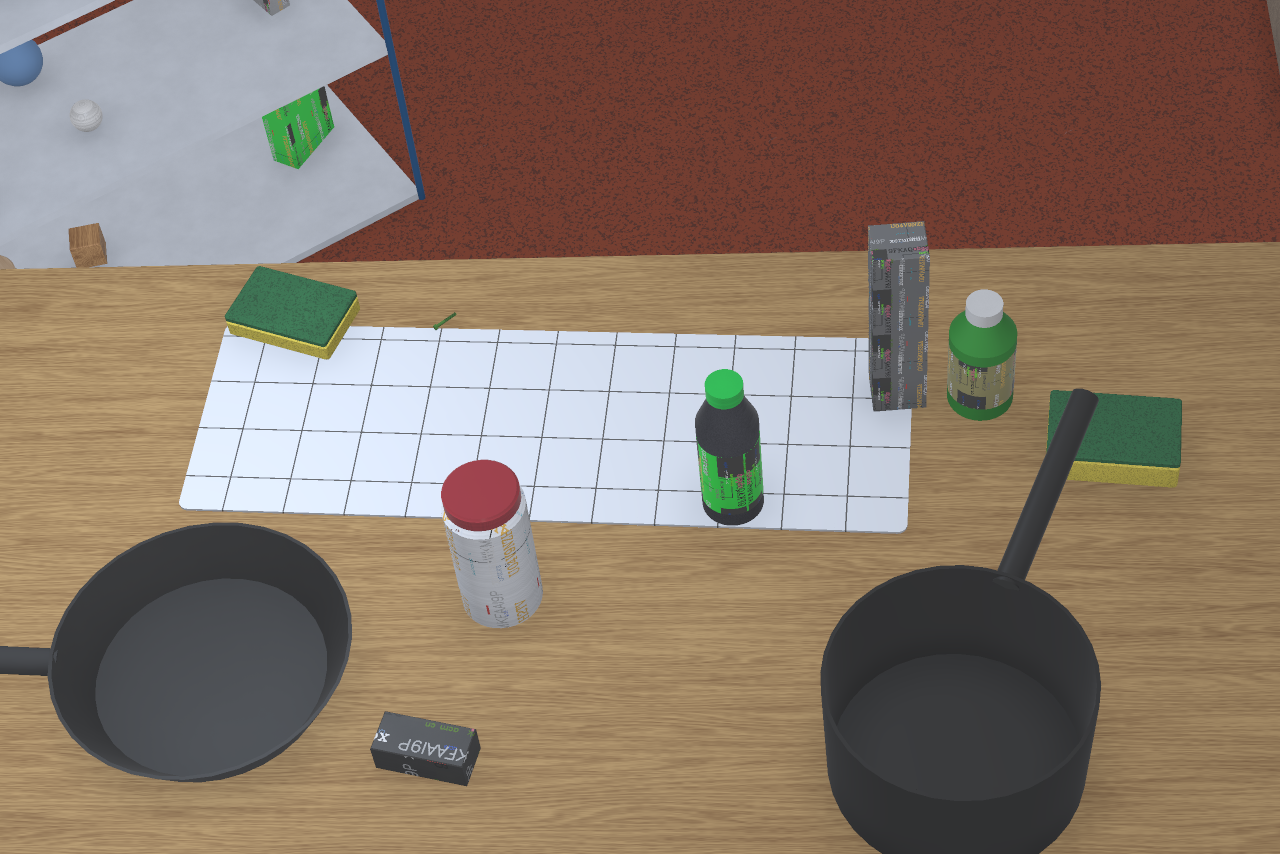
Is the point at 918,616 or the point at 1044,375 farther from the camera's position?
the point at 1044,375

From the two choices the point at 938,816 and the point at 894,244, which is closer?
the point at 938,816

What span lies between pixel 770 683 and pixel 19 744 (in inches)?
23.28

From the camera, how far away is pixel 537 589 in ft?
6.293

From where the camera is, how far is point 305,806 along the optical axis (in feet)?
6.039

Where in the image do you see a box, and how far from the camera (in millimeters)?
(425, 748), 1830 millimeters

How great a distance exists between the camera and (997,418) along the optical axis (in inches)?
79.64

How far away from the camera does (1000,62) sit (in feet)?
10.938

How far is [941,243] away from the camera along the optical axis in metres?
3.132

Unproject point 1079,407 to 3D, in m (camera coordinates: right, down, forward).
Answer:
(0.335, -0.015, 1.842)

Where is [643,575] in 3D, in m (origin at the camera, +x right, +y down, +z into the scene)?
(0.003, 0.120, 1.951)

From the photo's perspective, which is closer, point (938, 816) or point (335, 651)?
point (938, 816)

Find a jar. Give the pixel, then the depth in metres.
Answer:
[491, 543], 1.833 metres

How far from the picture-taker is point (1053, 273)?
211.9 centimetres

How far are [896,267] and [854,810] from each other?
0.428 metres

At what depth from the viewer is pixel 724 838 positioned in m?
1.796

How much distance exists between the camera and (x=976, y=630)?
184.8cm

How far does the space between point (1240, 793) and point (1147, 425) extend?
1.074 feet

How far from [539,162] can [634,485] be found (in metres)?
1.347
